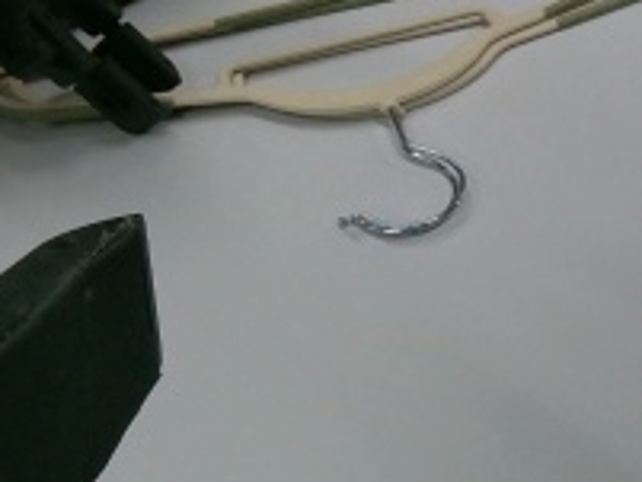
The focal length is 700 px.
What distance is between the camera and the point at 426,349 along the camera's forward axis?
0.237 m

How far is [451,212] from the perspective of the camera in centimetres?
27.8

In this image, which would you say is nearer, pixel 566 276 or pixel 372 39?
pixel 566 276

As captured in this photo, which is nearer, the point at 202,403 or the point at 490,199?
the point at 202,403

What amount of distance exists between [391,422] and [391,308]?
0.150 feet

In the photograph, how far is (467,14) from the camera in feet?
1.245

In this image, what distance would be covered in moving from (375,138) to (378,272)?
0.269 feet

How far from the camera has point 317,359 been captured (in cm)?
24.4

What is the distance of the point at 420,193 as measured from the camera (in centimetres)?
29.1

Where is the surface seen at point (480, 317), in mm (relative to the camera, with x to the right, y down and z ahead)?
(57, 27, 242)

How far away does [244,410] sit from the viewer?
0.236m

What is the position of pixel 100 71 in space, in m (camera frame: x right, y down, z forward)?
(-0.100, -0.079, 0.332)

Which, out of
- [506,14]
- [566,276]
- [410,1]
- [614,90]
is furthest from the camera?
[410,1]

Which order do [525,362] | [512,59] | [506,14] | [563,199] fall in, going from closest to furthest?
1. [525,362]
2. [563,199]
3. [512,59]
4. [506,14]

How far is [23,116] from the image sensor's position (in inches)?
14.95

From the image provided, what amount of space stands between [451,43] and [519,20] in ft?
0.127

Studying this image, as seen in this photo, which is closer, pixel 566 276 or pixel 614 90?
pixel 566 276

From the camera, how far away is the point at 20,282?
78mm

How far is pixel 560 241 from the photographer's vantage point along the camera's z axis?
257mm

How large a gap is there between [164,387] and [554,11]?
274 millimetres

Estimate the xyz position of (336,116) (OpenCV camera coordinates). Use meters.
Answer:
(0.009, -0.061, 0.338)

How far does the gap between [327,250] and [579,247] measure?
0.098 m

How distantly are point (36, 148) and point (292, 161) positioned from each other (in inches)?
5.32
